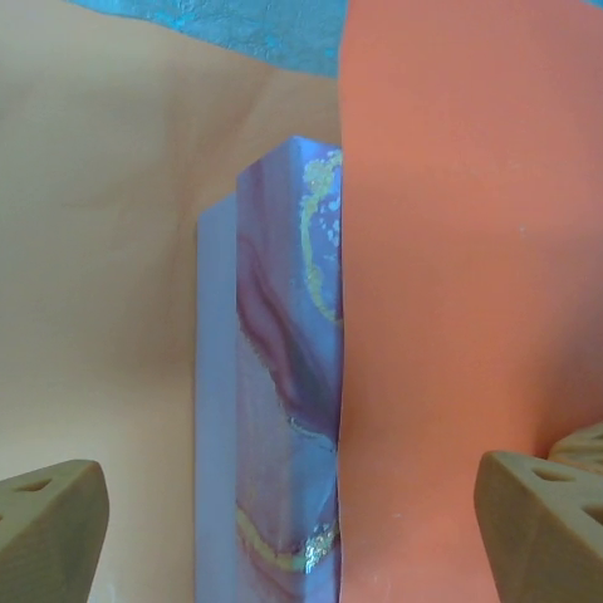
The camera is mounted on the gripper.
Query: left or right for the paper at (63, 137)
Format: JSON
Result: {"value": "left"}
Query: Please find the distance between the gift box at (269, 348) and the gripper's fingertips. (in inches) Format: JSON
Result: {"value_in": 1.1}
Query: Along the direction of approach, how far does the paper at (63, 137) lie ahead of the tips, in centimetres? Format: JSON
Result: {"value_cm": 8.3}
